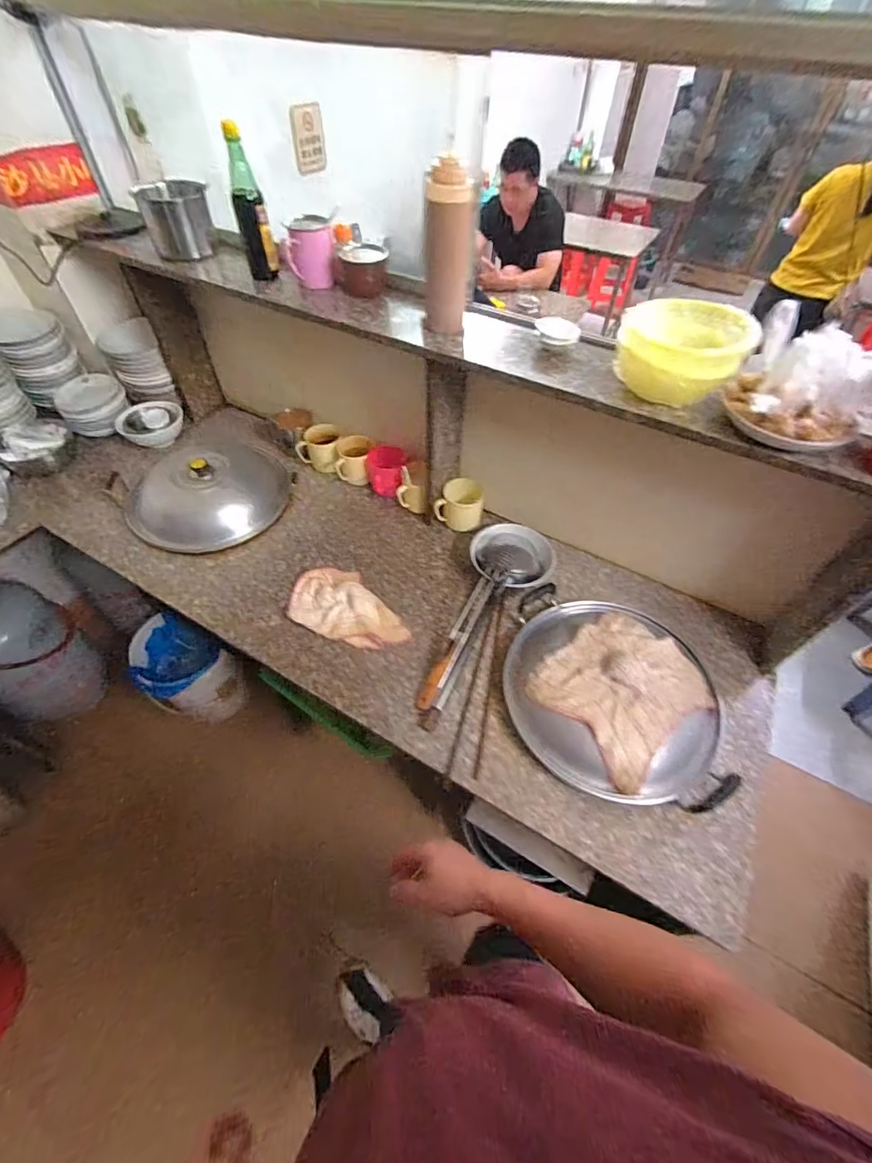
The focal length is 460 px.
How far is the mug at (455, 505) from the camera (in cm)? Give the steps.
Edge pixels: (458, 477), (458, 532)
True size ≈ 13.8 cm
Size in pixels = 532 - 477 = 55 px
Distance from the camera = focal length · true size / size in pixels = 460 · 13.8 / 55 = 115.4 cm
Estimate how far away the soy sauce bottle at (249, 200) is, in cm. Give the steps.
Edge pixels: (224, 119), (270, 282)
True size ≈ 32.5 cm
Size in pixels = √((270 - 224)² + (282 - 119)²) = 169 px
Distance from the camera = focal length · true size / size in pixels = 460 · 32.5 / 169 = 88.5 cm
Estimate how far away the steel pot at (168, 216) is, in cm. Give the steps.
Edge pixels: (133, 189), (212, 256)
True size ≈ 22.8 cm
Size in pixels = √((212 - 133)² + (256 - 189)²) = 104 px
Distance from the camera = focal length · true size / size in pixels = 460 · 22.8 / 104 = 100.8 cm
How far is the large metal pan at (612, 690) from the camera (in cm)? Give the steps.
Edge pixels: (504, 702), (718, 702)
True size ≈ 39.3 cm
Size in pixels = 718 - 504 = 214 px
Distance from the camera = focal length · true size / size in pixels = 460 · 39.3 / 214 = 84.5 cm
